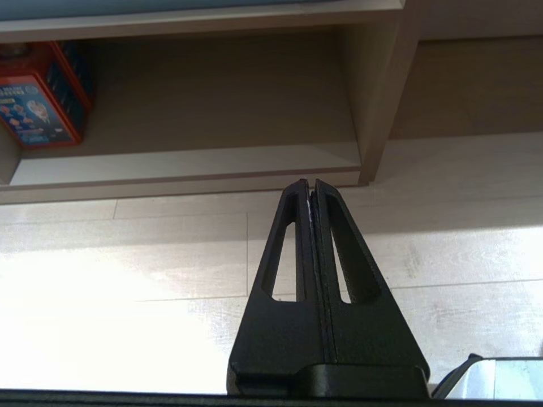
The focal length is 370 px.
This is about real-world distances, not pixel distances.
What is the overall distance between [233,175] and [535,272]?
65.3cm

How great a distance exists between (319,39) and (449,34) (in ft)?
1.363

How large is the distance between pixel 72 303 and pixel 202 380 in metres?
0.313

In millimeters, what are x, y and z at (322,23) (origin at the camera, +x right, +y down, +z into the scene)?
(73, -256, 521)

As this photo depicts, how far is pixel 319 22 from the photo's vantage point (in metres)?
0.521

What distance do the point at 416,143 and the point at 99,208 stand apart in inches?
30.62

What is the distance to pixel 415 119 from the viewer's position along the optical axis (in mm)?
952

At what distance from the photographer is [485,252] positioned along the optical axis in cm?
75.4

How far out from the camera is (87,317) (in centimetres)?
72.0

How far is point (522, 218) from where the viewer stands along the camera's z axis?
79.1 centimetres

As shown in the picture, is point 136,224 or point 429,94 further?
point 429,94

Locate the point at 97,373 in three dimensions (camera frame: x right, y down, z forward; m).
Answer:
(-0.315, 0.308, 0.663)

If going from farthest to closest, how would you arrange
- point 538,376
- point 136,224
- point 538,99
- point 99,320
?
point 538,99
point 136,224
point 99,320
point 538,376

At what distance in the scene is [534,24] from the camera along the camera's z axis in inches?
42.08

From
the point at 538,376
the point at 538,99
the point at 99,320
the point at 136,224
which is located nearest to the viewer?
the point at 538,376

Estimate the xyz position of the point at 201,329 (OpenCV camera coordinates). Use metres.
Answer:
(-0.132, 0.240, 0.697)

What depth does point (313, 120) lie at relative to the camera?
2.841 ft

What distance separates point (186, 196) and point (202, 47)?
445 millimetres

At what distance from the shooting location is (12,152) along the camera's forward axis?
2.702 feet

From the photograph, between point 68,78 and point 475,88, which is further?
point 475,88

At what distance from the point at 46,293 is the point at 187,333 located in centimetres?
31.2

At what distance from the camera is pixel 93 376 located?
2.168 feet

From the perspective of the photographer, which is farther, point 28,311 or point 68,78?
point 68,78
